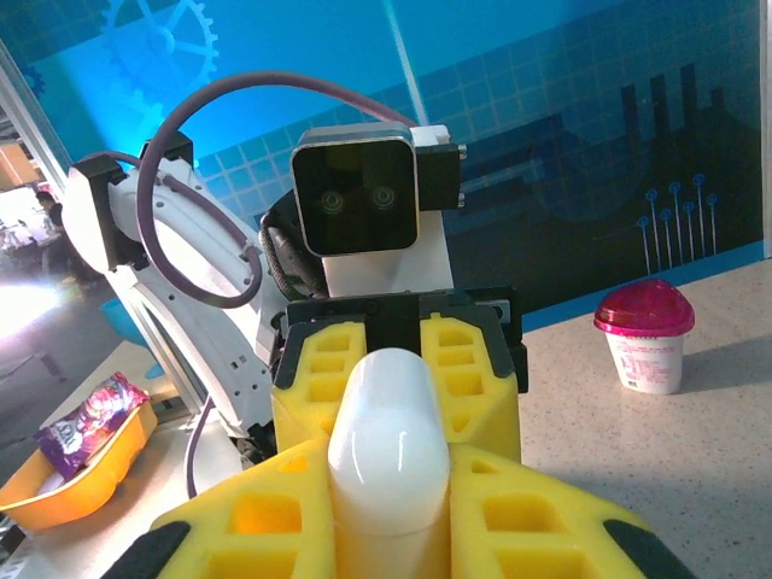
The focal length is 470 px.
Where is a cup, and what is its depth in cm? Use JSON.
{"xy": [644, 319], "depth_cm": 50.3}
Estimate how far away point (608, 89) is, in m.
0.679
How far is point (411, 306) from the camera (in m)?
0.179
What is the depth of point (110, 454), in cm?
70.5
